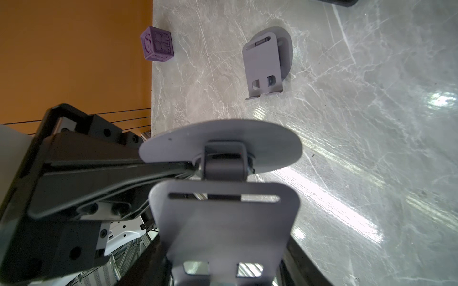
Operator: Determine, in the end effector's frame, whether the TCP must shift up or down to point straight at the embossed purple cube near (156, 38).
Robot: Up
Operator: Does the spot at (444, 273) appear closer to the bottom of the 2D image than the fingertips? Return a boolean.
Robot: True
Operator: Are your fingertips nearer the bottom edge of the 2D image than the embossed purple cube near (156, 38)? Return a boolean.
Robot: True
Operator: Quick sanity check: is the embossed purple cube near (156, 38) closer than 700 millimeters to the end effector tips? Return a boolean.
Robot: True
